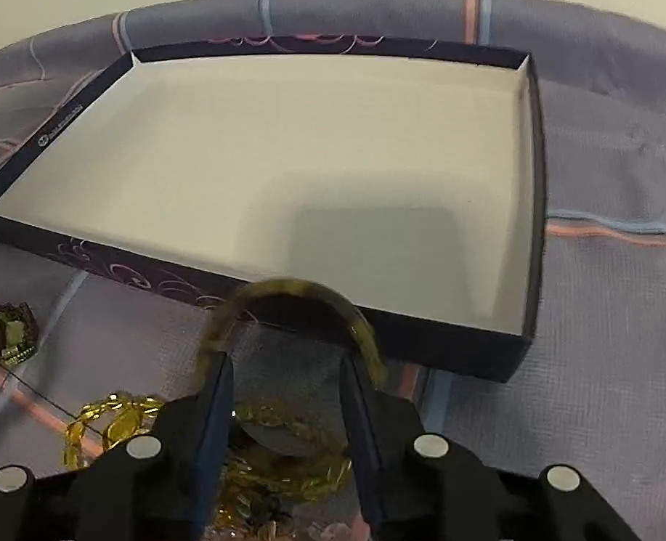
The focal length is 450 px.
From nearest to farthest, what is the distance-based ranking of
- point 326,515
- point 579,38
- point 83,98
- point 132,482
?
1. point 132,482
2. point 326,515
3. point 579,38
4. point 83,98

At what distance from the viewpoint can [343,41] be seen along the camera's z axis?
25.3 centimetres

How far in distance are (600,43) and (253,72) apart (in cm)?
25.3

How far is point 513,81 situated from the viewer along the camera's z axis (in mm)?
233

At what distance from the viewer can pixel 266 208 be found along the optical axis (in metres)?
0.207

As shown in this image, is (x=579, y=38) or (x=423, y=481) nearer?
(x=423, y=481)

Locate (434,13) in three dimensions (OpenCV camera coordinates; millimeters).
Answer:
(78, -183, 278)

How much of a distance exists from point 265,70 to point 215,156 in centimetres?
8.7

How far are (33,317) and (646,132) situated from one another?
0.348m

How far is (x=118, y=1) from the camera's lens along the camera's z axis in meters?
0.364

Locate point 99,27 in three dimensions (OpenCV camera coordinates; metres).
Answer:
(-0.240, -0.257, 0.370)

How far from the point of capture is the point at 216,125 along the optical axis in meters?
0.257

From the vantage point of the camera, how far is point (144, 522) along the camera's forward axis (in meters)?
0.061

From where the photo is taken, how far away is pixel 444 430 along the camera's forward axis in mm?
136

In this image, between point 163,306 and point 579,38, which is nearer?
point 163,306

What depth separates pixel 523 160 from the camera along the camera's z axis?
20.2cm

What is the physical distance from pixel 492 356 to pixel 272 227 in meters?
0.113

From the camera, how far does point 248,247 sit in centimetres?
19.3

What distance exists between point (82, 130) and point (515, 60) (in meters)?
0.292

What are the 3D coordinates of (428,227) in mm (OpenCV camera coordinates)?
(41, -18, 188)

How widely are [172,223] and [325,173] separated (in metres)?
0.080

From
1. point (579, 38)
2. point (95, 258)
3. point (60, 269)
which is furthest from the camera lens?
point (579, 38)

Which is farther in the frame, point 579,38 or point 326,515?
point 579,38
